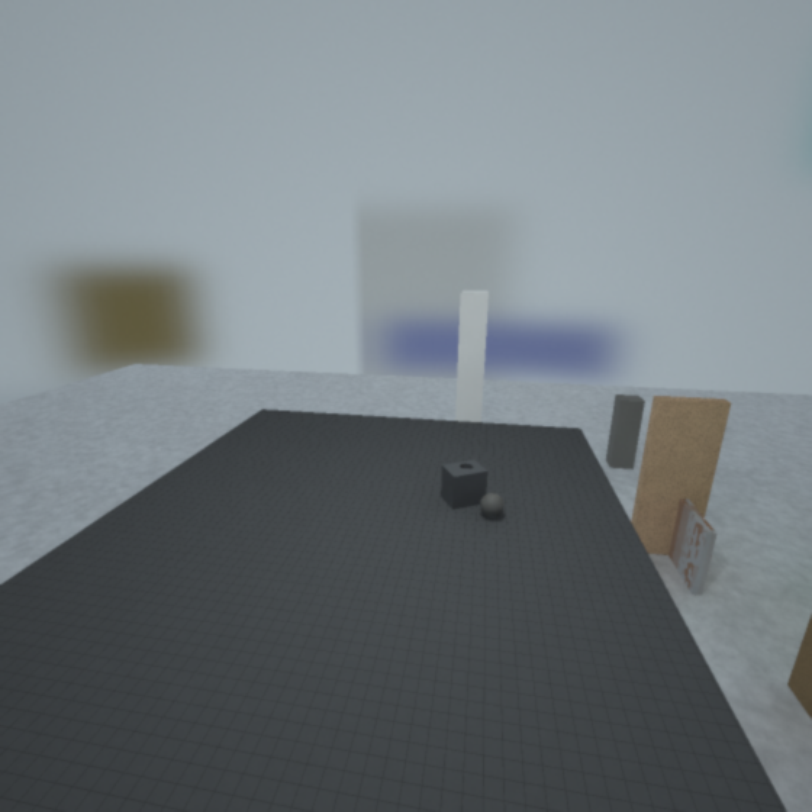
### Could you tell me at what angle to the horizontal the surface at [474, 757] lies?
0 degrees

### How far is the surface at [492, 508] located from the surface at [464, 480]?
66 mm

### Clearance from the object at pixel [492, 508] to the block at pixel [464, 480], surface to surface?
19 mm

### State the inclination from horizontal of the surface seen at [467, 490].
90 degrees

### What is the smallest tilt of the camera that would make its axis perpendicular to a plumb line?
18 degrees

